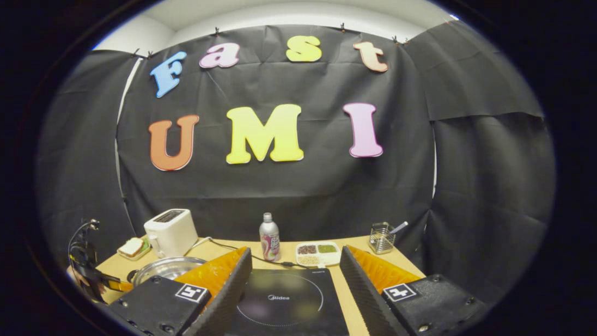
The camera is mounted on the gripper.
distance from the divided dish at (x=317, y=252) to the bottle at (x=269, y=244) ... 0.181m.
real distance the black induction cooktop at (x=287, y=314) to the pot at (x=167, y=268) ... 0.371m.
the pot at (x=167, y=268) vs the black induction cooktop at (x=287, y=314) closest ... The black induction cooktop.
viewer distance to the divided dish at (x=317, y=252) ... 0.578m.
